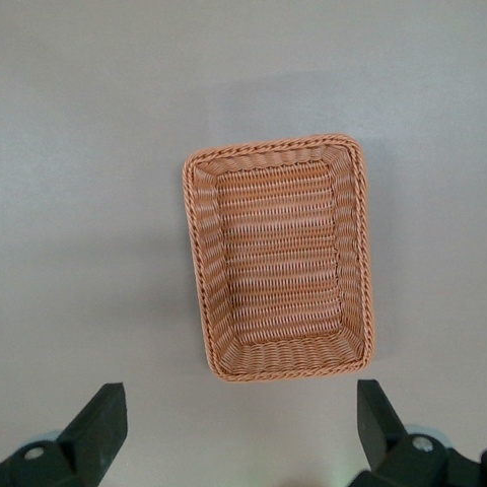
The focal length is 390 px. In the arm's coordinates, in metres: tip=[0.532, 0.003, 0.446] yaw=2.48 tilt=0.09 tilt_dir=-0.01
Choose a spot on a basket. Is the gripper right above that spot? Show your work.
Basket: at (282, 260)
Going straight down, the gripper lands at: (278, 235)
Offset right in the image: about 0.006 m
Offset up in the image: about -0.038 m
Image right, in the arm's axes = (cos(yaw), sin(yaw)) = (cos(2.48), sin(2.48)) = (-0.789, 0.614)
Image up, in the arm's axes = (-sin(yaw), cos(yaw)) = (-0.614, -0.789)
Move = offset right * image right + offset up * image up = 0.006 * (-0.789, 0.614) + (-0.038) * (-0.614, -0.789) = (0.019, 0.034) m
New position = tip + move = (0.532, 0.003) + (0.019, 0.034) = (0.551, 0.037) m
Length of the move = sqrt(0.019^2 + 0.034^2) = 0.039 m
Lined up (within 0.02 m)? 0.039 >= 0.02, so no
